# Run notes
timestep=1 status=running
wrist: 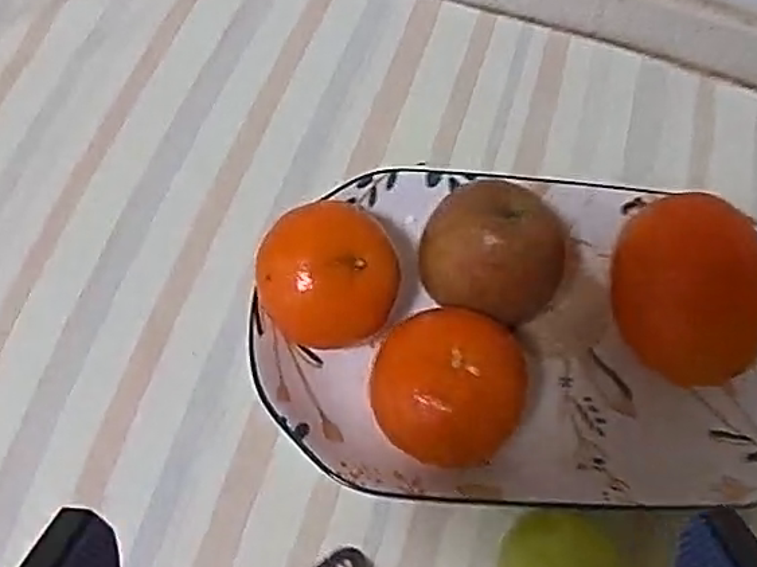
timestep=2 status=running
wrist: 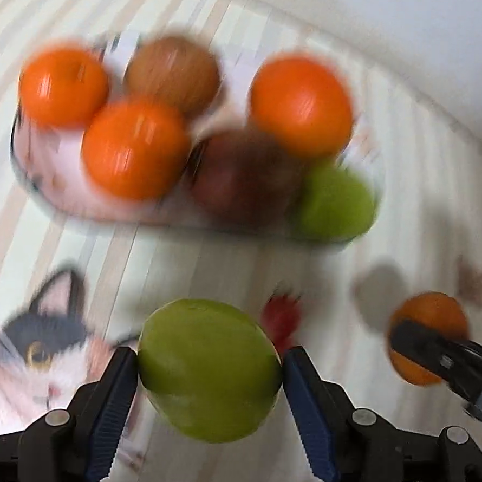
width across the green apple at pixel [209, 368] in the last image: 46 mm
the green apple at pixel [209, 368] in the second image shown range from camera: 102 mm
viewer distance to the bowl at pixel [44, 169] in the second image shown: 187 mm
